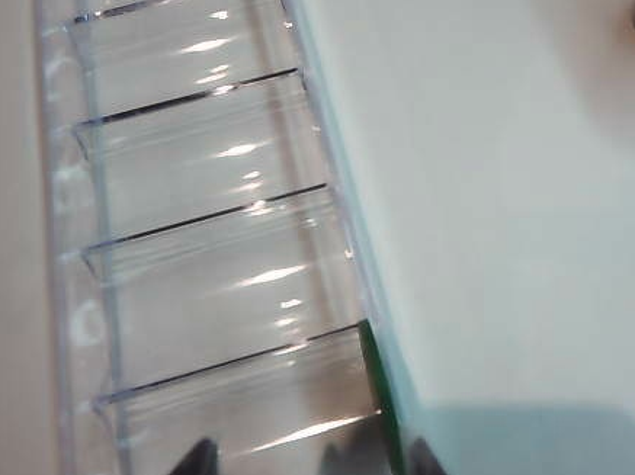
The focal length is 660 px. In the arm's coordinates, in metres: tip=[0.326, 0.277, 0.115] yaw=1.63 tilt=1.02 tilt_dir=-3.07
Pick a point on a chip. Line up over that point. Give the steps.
Chip: at (382, 406)
Going straight down, the gripper lands at: (347, 471)
Error right in the picture: about 0.009 m
Error up in the picture: about 0.013 m
Picture right, in the arm's axes = (cos(yaw), sin(yaw)) = (cos(1.63), sin(1.63)) = (-0.059, 0.998)
Picture up, in the arm's axes = (-sin(yaw), cos(yaw)) = (-0.998, -0.059)
Move = error right * picture right + error up * picture up = 0.009 * (-0.059, 0.998) + 0.013 * (-0.998, -0.059) = (-0.014, 0.008) m
Target = tip + move = (0.326, 0.277) + (-0.014, 0.008) = (0.312, 0.285) m
Distance to move = sqrt((-0.014)^2 + 0.008^2) = 0.016 m
Lined up before the move (within 0.02 m)? 0.016 < 0.02, so yes
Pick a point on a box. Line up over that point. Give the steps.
Box: at (180, 134)
Going straight down, the gripper lands at: (347, 471)
Error right in the picture: about -0.056 m
Error up in the picture: about 0.097 m
Picture right, in the arm's axes = (cos(yaw), sin(yaw)) = (cos(1.63), sin(1.63)) = (-0.059, 0.998)
Picture up, in the arm's axes = (-sin(yaw), cos(yaw)) = (-0.998, -0.059)
Move = error right * picture right + error up * picture up = -0.056 * (-0.059, 0.998) + 0.097 * (-0.998, -0.059) = (-0.094, -0.062) m
Target = tip + move = (0.326, 0.277) + (-0.094, -0.062) = (0.232, 0.215) m
Distance to move = sqrt((-0.094)^2 + (-0.062)^2) = 0.113 m
Lined up before the move (within 0.02 m)? 0.113 >= 0.02, so no
